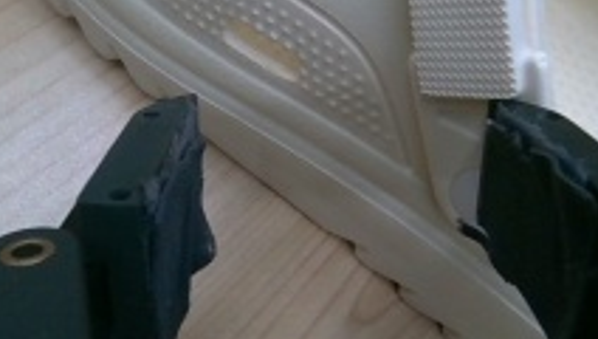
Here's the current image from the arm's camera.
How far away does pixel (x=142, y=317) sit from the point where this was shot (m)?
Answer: I'd say 0.075 meters.
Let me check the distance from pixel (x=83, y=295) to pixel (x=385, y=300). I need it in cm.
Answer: ~10.9 centimeters
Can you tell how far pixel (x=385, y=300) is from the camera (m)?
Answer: The depth is 0.161 meters.
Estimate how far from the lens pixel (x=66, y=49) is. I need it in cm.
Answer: Looks like 15.4 centimeters.
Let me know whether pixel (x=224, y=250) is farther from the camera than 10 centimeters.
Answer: Yes
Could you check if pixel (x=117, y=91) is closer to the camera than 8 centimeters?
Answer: No
